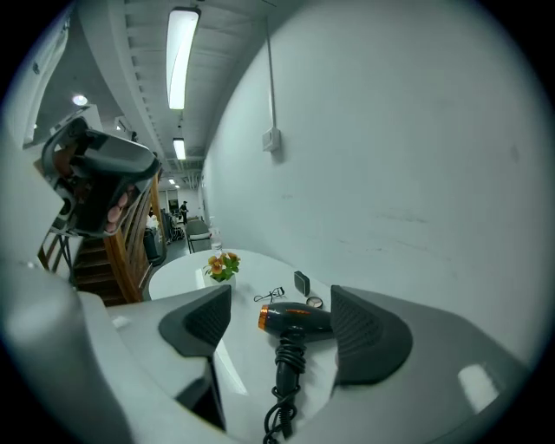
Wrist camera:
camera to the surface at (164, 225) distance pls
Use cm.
289.8 centimeters or so.

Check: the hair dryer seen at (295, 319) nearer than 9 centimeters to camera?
No.

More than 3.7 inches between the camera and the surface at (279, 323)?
Yes.

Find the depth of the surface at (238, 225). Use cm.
It's about 118.2 centimeters away.

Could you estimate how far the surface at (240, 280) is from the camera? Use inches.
19.6 inches.

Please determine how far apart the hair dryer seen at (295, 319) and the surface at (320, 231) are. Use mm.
About 289 millimeters apart.

